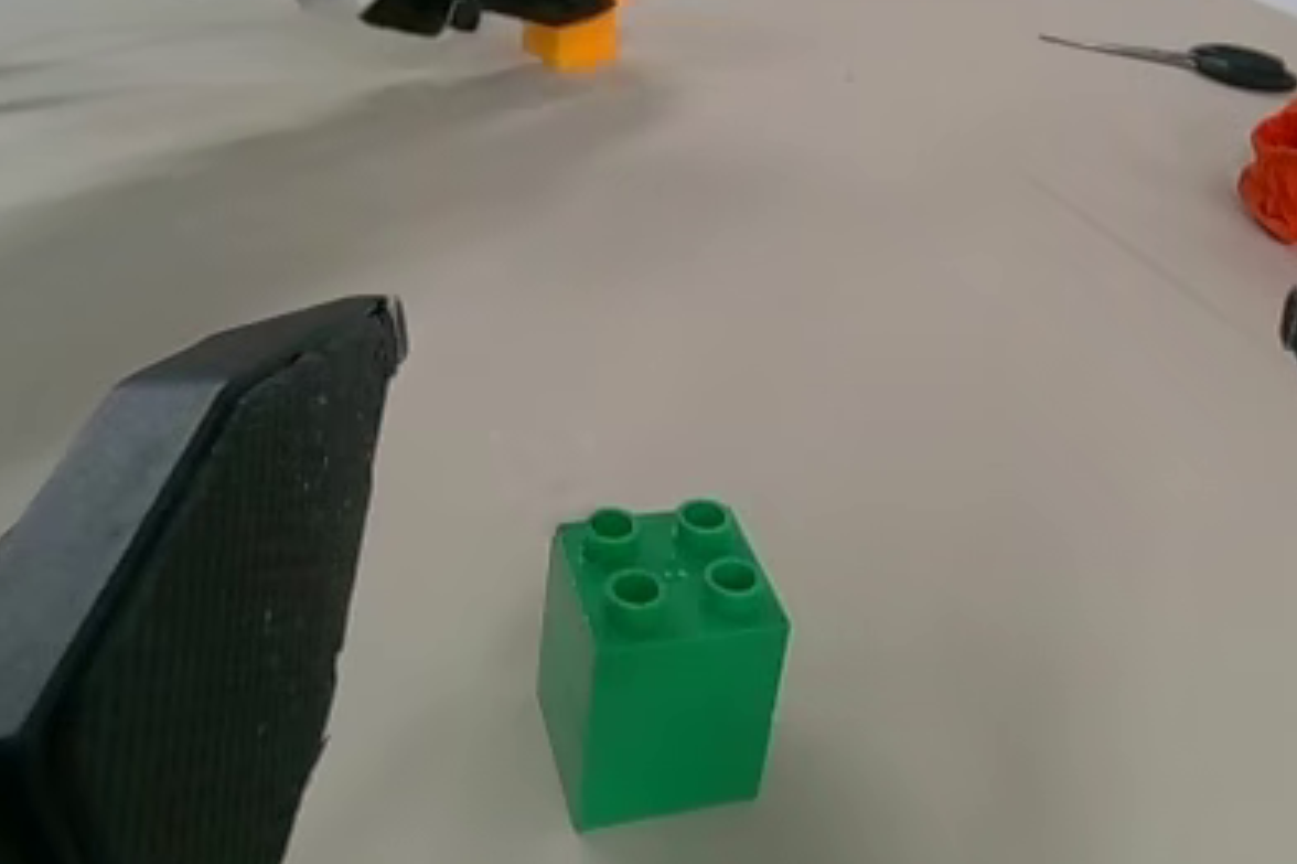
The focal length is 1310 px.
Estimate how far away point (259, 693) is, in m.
0.07
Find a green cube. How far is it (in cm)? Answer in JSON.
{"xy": [666, 657], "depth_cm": 19.9}
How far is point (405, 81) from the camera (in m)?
0.49
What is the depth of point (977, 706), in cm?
24.6
